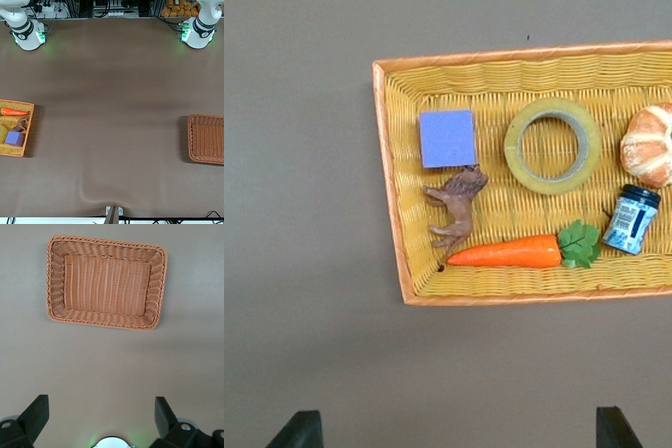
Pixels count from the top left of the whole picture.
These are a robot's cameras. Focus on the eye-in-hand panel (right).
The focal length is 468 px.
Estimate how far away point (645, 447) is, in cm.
65.2
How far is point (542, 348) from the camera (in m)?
0.630
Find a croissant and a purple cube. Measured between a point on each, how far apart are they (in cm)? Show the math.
Croissant: pixel (654, 146), depth ~ 53.5 cm
Purple cube: pixel (446, 139), depth ~ 51.5 cm
Offset across the image ~ 23.8 cm
Depth offset = 53.5 - 51.5 = 2.0 cm
Distance = sqrt(offset across the image**2 + depth offset**2) = sqrt(23.8**2 + 2.0**2) = 23.9 cm
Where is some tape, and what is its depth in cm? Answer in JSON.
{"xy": [554, 146], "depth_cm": 58.2}
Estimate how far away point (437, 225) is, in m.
0.590
